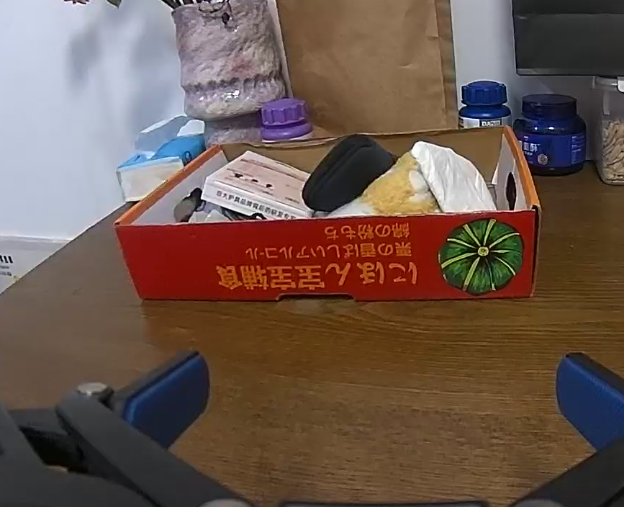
Question: Looking at this photo, what's the depth of the point at 332,168?
Answer: 41.0cm

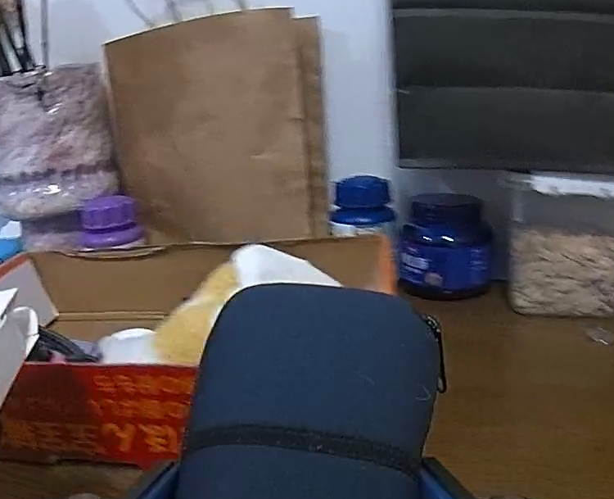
Question: Looking at this photo, what's the depth of the point at 444,64?
Answer: 44.1cm

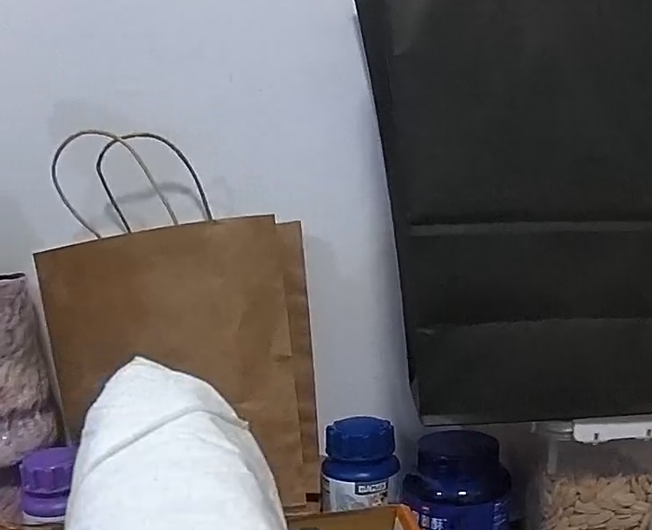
Question: Looking at this photo, what's the depth of the point at 619,241?
Answer: 39.4cm

